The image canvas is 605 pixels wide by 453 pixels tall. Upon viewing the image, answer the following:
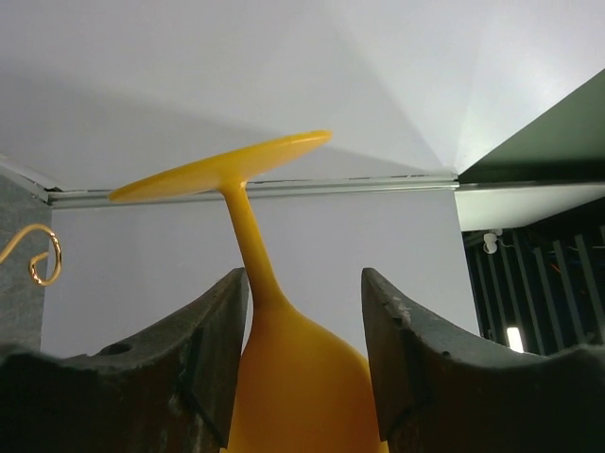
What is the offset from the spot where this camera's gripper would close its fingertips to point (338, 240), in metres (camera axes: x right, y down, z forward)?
(0.074, 0.014, 0.719)

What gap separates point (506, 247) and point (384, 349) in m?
2.40

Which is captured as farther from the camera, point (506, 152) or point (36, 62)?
point (506, 152)

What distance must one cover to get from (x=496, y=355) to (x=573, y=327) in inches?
93.64

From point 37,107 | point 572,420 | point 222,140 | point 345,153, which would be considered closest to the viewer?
point 572,420

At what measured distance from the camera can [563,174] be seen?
4.558 feet

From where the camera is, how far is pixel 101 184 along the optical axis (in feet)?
2.52

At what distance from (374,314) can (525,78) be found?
0.56 meters

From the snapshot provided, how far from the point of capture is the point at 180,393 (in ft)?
0.22

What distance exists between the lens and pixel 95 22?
0.35 meters

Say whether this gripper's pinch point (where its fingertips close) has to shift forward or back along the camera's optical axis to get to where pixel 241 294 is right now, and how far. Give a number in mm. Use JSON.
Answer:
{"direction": "back", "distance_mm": 19}

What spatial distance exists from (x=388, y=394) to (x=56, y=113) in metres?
0.57

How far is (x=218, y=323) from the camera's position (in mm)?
96

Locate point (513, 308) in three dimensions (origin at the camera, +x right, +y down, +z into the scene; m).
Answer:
(1.235, 0.495, 2.199)

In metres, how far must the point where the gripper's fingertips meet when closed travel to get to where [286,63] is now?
0.36

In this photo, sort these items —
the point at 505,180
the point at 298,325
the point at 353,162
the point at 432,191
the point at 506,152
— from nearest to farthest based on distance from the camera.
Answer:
the point at 298,325 < the point at 353,162 < the point at 432,191 < the point at 506,152 < the point at 505,180

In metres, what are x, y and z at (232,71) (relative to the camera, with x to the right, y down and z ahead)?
(-0.092, -0.187, 0.444)

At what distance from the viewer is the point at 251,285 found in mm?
133

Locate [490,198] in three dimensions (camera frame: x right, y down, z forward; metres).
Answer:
(0.701, -0.105, 1.415)

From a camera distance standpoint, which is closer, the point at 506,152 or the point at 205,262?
the point at 205,262

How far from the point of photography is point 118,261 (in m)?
0.80

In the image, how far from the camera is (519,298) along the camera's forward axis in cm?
215.7

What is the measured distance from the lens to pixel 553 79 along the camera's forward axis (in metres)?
0.54

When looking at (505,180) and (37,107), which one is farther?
(505,180)

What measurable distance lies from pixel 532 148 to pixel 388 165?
0.63 m

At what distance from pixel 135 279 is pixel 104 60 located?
517mm

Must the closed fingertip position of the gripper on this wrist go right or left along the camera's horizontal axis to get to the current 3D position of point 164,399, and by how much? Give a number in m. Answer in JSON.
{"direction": "left", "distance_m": 0.021}
